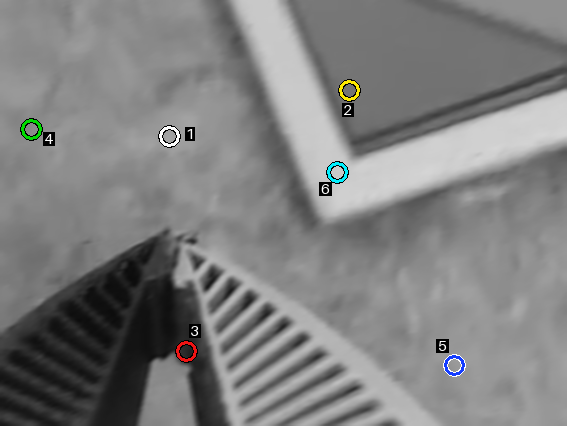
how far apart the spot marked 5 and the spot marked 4 approx 0.10m
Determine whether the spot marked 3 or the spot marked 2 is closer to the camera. The spot marked 3 is the nearer one.
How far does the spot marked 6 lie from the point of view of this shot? Roughly 0.15m from the viewpoint.
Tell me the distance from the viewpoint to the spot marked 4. Around 0.16m.
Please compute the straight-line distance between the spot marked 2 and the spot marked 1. Looks like 0.04m.
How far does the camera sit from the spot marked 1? The spot marked 1 sits about 0.16m away.
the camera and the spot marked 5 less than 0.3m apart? yep
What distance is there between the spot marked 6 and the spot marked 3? Around 0.05m.
